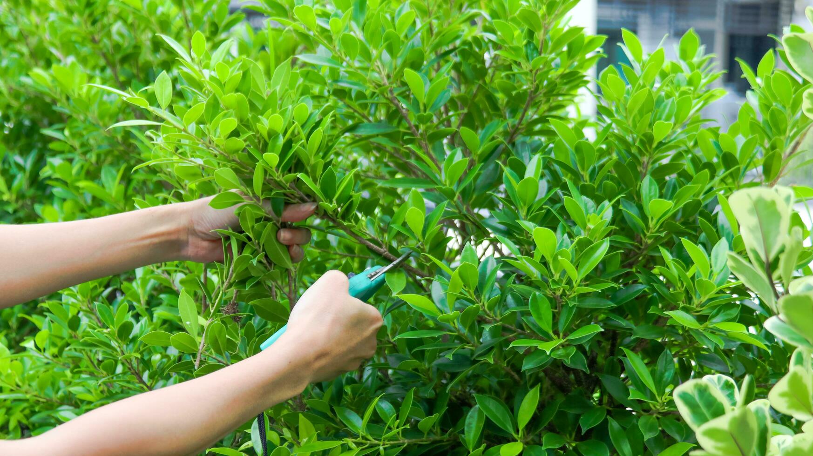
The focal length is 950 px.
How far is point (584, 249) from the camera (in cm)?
116.9
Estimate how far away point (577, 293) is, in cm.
116.1
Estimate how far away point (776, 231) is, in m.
0.788
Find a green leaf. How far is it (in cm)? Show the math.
Pixel: (762, 219)
Opposite edges: (761, 187), (763, 263)
Size in the image = √((763 - 761)² + (263 - 187)²) = 76 px
True size ≈ 6.3 cm
Depth = focal length · true size / size in the image = 950 · 6.3 / 76 = 78.8 cm
